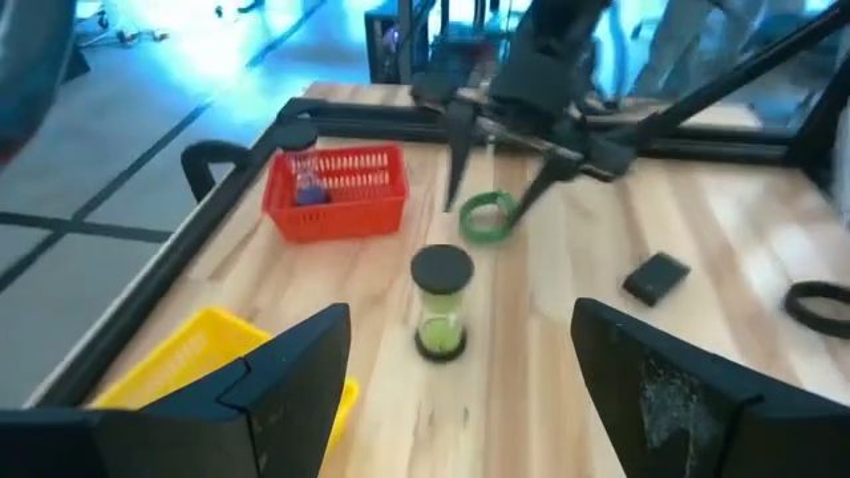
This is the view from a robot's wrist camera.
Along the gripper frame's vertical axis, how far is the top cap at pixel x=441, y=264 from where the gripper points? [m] 0.07 m down
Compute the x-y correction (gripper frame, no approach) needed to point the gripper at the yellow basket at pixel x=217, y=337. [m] 0.18 m left, then 0.14 m down
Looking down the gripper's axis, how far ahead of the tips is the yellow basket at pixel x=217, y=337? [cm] Approx. 21 cm
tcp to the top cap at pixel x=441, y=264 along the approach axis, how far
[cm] Approx. 20 cm
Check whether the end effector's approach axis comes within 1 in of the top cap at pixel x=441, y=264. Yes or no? No
